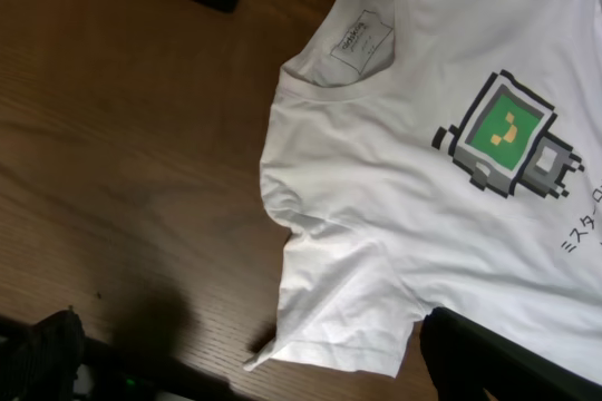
Along the approach vector, what's the offset from the TCP to the T-shirt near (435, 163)? No need to be exact. -> about 26 centimetres
Is the T-shirt to the gripper's left or to its right? -> right
